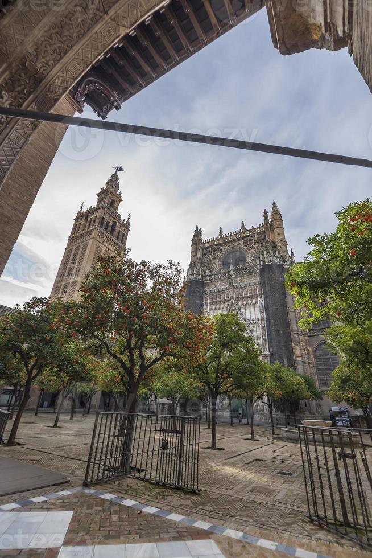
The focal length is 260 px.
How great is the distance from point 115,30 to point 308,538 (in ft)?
26.9

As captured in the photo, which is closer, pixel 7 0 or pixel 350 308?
pixel 7 0

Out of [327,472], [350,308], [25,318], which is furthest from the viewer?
[25,318]

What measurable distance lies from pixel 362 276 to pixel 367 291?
0.80 metres

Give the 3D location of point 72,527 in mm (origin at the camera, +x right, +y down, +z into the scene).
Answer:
(-1538, 3364, 3570)

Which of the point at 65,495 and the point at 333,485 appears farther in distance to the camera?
the point at 333,485

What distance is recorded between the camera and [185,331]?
30.5 ft

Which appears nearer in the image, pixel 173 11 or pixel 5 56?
pixel 5 56

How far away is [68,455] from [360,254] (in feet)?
36.8

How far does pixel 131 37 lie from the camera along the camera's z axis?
582 cm

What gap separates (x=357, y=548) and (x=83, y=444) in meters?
11.6

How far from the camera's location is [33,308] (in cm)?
1233

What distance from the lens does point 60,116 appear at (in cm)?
180

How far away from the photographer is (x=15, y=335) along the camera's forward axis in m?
11.5

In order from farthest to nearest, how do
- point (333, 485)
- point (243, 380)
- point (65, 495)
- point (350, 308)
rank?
1. point (243, 380)
2. point (350, 308)
3. point (333, 485)
4. point (65, 495)

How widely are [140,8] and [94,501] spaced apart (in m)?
8.17

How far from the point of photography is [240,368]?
1540cm

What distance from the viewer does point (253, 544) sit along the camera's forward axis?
11.6ft

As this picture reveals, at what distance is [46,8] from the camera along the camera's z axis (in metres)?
3.39

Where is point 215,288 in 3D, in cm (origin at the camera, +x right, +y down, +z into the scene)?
(547, 175, 4922)

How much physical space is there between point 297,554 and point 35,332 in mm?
11818

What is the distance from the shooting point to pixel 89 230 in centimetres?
5138

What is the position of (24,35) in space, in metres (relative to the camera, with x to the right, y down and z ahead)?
(-2.10, -3.18, 3.43)
